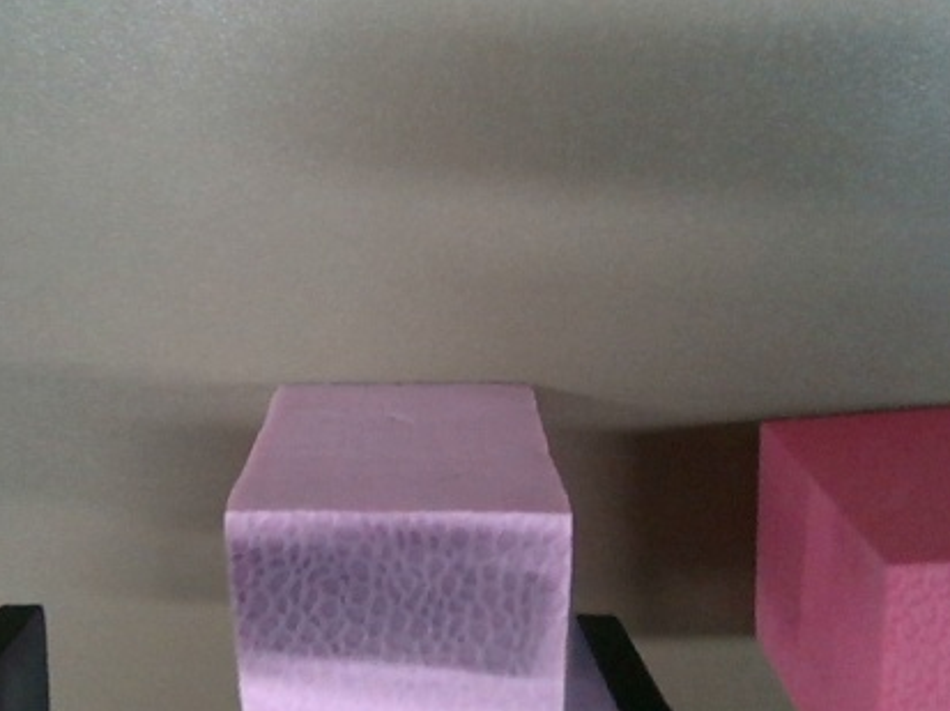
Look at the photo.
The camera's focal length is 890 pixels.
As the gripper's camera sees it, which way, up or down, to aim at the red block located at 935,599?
up
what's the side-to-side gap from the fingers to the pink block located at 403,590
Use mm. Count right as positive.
17
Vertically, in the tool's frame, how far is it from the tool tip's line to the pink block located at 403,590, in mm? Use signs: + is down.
-18
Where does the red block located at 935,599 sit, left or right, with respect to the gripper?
right
